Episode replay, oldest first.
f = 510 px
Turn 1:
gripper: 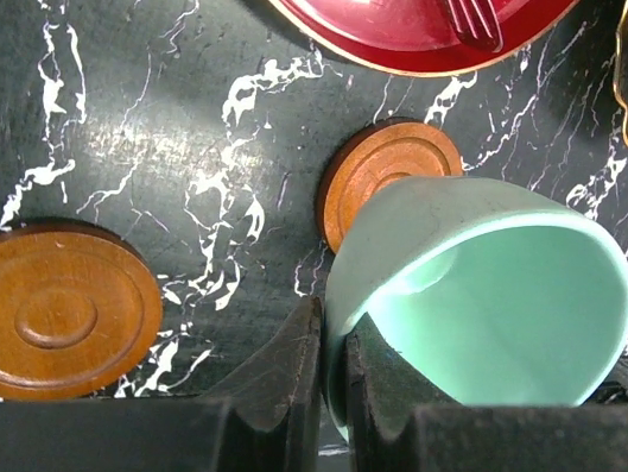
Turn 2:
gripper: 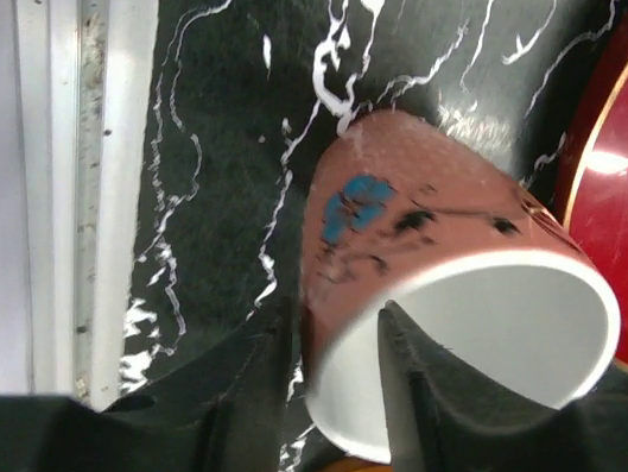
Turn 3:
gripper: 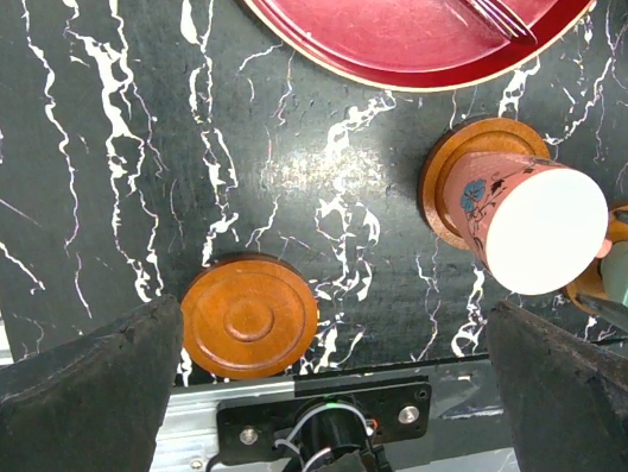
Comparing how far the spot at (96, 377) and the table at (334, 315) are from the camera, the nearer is the spot at (96, 377).
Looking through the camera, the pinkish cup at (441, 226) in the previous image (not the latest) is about 0.114 m away.
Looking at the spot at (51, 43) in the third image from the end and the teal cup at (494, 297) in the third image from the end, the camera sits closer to the teal cup at (494, 297) in the third image from the end.
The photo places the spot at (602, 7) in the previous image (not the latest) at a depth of 0.177 m.
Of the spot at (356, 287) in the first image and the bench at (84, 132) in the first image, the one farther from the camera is the bench at (84, 132) in the first image.
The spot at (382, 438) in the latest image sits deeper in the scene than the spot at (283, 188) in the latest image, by 0.108 m.
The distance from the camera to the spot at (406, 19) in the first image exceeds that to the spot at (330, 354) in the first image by 0.183 m.
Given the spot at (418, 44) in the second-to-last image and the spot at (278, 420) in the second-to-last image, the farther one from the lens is the spot at (418, 44) in the second-to-last image.
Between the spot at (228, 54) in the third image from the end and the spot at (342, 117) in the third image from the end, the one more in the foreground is the spot at (228, 54) in the third image from the end.
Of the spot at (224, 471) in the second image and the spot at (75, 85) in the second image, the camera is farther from the spot at (75, 85) in the second image.
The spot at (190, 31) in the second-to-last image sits 0.171 m from the camera.
